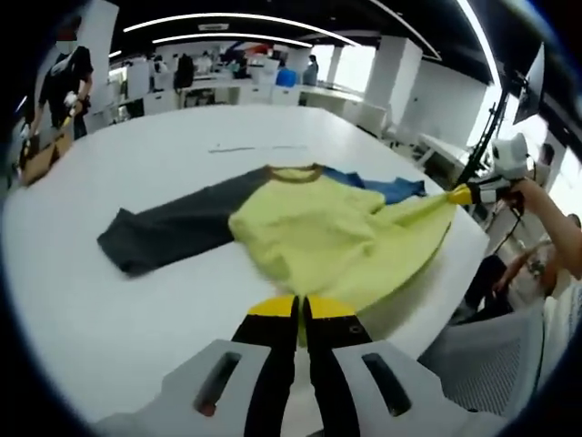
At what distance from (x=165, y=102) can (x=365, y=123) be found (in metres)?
3.079

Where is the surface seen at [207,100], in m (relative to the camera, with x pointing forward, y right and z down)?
(3.405, -2.026, -2.566)

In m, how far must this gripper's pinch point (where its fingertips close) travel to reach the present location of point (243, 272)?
0.128

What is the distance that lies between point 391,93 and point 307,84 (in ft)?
5.560

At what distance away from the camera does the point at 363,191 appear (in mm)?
396

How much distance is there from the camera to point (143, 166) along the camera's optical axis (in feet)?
1.189

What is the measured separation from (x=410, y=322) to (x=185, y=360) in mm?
283

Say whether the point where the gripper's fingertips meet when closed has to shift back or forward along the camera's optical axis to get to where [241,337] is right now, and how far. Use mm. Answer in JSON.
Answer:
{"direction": "back", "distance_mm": 57}

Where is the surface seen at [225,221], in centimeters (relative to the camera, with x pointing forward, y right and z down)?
(28.0, -11.0, 0.9)

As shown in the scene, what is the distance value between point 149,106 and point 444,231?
8.110ft

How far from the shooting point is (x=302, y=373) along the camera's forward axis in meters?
0.150

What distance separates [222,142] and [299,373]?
0.557 metres

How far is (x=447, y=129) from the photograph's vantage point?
114.10 inches

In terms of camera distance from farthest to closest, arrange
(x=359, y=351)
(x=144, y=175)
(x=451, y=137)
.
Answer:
1. (x=451, y=137)
2. (x=144, y=175)
3. (x=359, y=351)

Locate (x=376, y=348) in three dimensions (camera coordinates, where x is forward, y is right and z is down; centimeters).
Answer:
(5.7, 3.0, 5.1)

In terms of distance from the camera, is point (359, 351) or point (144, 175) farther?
point (144, 175)

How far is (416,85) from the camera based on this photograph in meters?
3.094

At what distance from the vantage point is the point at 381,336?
0.190 metres

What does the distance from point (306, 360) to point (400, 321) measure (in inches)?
5.45

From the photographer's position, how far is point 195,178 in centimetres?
35.3

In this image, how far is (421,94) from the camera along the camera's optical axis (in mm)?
3098

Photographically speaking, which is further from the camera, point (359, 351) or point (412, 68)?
point (412, 68)

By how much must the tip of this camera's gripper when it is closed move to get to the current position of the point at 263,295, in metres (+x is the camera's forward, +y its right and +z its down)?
(0.088, -0.039, 0.044)

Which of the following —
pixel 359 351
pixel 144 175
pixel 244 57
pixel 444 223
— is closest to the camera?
pixel 359 351

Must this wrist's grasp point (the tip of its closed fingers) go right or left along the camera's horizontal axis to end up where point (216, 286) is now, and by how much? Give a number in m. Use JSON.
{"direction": "left", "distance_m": 0.097}

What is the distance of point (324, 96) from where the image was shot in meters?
2.565
